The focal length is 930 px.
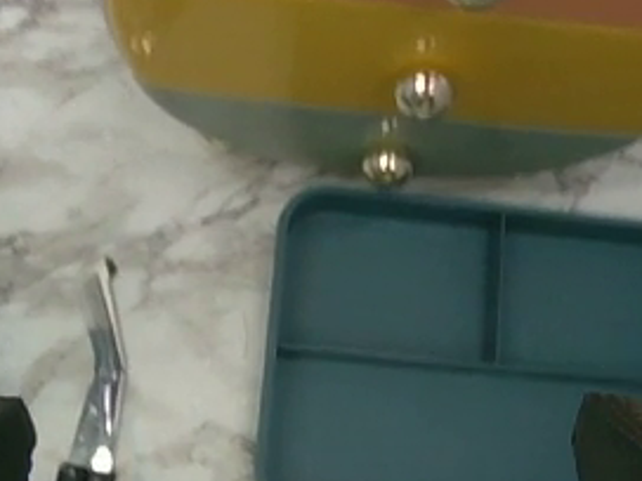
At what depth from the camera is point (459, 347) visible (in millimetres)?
455

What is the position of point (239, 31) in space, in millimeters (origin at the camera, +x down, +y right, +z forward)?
(-72, -28, 326)

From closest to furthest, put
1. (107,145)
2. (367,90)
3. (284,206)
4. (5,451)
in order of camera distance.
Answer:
(5,451) < (367,90) < (284,206) < (107,145)

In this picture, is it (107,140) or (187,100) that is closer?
(187,100)

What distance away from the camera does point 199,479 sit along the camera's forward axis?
0.43 m

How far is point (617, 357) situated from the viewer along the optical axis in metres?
0.46

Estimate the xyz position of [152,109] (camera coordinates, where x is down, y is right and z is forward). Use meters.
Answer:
(-0.066, -0.085, 0.476)

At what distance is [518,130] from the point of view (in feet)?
1.27

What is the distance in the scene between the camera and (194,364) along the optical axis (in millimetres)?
443

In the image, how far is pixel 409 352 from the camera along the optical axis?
45.2 cm

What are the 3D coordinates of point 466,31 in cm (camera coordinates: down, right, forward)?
(-7.0, 4.9, 31.5)

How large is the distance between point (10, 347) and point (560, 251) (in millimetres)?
274

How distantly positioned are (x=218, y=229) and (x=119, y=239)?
0.05 meters

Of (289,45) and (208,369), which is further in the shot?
(208,369)

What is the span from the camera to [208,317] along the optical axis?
450 mm

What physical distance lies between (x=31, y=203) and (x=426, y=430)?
22.1cm

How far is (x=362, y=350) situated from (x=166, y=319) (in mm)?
95

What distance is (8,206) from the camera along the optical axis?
0.46 meters

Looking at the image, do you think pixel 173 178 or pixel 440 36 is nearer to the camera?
pixel 440 36

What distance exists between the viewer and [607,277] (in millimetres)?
473

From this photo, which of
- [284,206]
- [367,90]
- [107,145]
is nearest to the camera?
[367,90]

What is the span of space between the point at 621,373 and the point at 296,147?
0.648ft

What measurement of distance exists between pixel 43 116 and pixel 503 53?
24.7 centimetres
